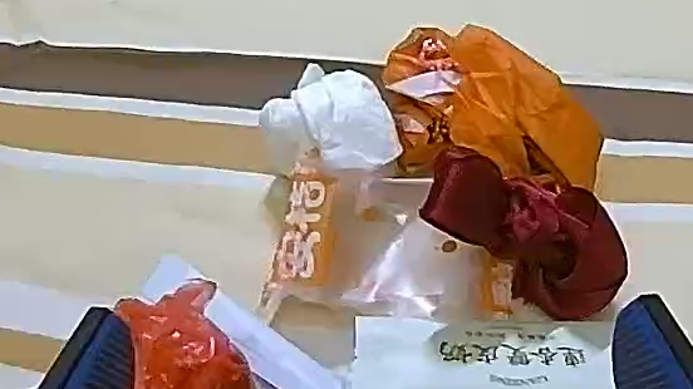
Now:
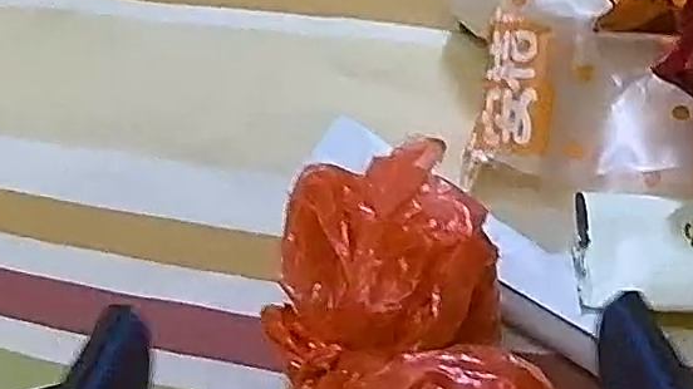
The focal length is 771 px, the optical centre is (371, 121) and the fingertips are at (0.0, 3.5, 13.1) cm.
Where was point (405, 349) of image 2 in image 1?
out of view
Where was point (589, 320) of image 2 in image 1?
out of view
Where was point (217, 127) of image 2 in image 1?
[76, 259]
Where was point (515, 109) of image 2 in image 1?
[302, 249]
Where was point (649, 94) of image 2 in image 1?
[425, 232]
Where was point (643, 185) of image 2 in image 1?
[420, 307]
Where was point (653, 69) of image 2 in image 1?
[419, 212]
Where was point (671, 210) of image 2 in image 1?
[432, 330]
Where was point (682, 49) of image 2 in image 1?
[432, 198]
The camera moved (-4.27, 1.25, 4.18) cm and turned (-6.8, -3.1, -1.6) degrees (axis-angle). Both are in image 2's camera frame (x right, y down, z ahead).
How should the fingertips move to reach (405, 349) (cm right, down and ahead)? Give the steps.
Match in image 1: out of view, so can't triangulate
Estimated depth ≈ 11.4 cm
Right of the camera = (x - centre x) * depth / focal length = (405 - 371) * 11.4 / 771 = 0.5 cm
Down from the camera = (y - centre y) * depth / focal length = (349 - 121) * 11.4 / 771 = 3.4 cm
Offset = (right, down, depth) - fingertips = (0.5, 3.4, 11.4) - (0.0, 3.5, 13.1) = (0.5, -0.1, -1.7) cm
Is that point where the fingertips would close? yes
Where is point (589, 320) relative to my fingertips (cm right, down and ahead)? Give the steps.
Match in image 1: out of view, so can't triangulate
Estimated depth ≈ 14.9 cm
Right of the camera ≈ 4.5 cm
Down from the camera ≈ 4.1 cm
Offset = (right, down, depth) - fingertips = (4.5, 4.1, 14.9) - (0.0, 3.5, 13.1) = (4.5, 0.6, 1.8) cm
Is that point where the fingertips would close? no
